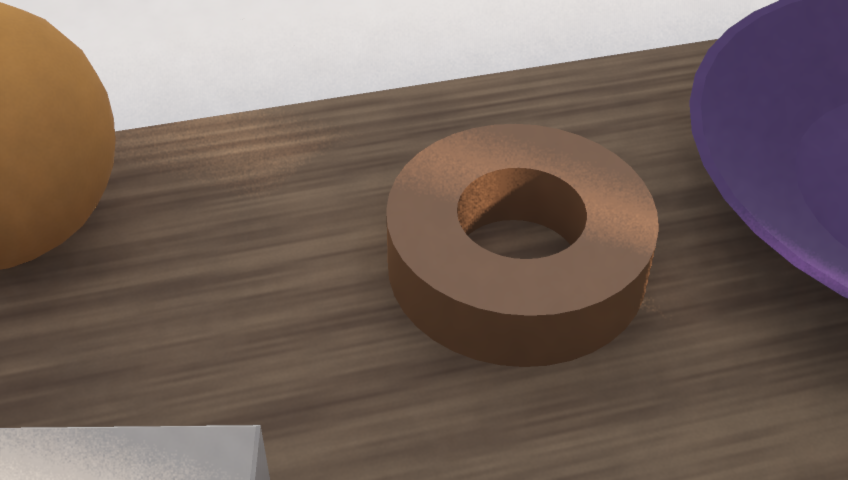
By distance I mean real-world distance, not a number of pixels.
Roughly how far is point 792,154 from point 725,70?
3.0cm

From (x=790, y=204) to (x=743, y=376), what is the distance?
0.180 feet

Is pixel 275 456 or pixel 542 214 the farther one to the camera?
pixel 542 214

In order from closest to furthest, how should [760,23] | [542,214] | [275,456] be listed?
1. [275,456]
2. [542,214]
3. [760,23]

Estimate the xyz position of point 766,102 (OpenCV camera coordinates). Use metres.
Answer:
(0.098, -0.039, 0.315)

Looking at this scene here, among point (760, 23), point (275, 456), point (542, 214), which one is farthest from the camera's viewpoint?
point (760, 23)

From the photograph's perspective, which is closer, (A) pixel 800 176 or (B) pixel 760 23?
(A) pixel 800 176

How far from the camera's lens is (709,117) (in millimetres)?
296

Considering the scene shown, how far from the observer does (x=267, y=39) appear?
1.57 meters

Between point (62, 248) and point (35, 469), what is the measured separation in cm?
8.7

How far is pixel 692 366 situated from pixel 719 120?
7.3 centimetres

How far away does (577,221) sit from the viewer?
11.13 inches

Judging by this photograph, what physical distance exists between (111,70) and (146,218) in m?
1.30

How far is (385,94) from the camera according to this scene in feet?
1.10

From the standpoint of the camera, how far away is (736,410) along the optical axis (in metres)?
0.26

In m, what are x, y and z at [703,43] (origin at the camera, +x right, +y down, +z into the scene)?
(0.089, -0.063, 0.353)

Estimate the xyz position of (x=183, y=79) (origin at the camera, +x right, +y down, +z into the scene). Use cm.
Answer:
(-32.8, -21.9, 151.1)

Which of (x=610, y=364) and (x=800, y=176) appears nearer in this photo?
(x=610, y=364)

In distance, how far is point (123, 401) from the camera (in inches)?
10.07

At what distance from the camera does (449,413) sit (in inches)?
10.00

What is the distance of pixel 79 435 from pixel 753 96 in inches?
7.98

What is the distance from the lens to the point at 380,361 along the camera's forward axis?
0.867ft

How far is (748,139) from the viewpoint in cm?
30.2
